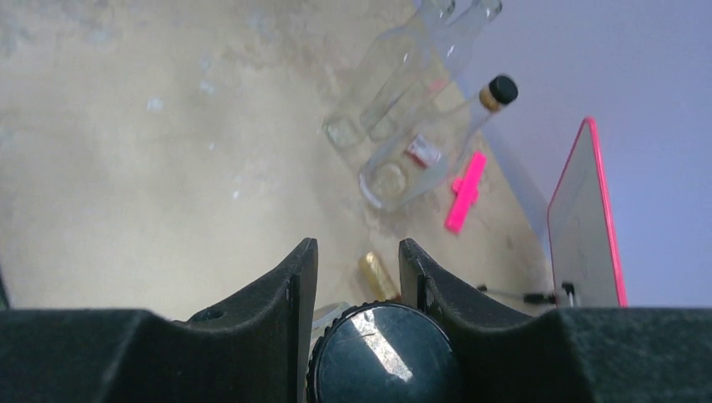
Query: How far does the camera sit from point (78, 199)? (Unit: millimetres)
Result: 387 mm.
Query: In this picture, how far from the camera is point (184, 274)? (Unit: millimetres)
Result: 406 mm.
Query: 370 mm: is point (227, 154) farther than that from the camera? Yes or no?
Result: Yes.
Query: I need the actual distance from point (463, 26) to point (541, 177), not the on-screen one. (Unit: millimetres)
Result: 346 mm.
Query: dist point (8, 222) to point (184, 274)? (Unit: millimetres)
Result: 169 mm.
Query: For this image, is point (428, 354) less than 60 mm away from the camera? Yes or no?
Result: No.
